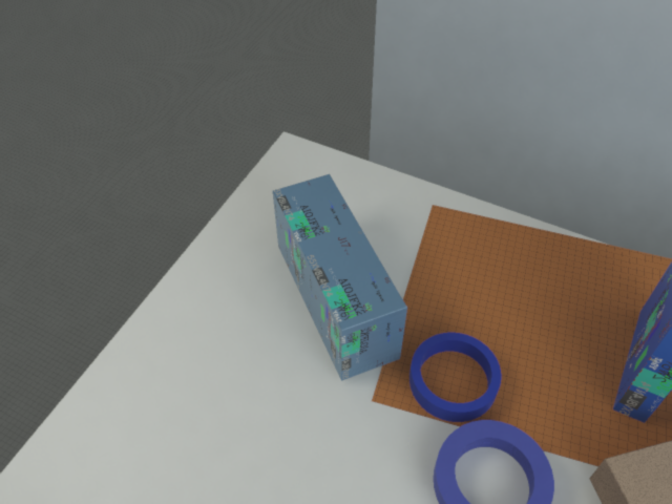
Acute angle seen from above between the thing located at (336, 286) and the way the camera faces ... 23°
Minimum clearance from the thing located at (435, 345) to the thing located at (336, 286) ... 1.5 cm
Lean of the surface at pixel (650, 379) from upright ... 0°
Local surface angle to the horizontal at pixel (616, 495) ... 89°
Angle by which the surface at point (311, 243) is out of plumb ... 90°
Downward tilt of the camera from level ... 51°
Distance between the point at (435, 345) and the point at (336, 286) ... 14.0 cm
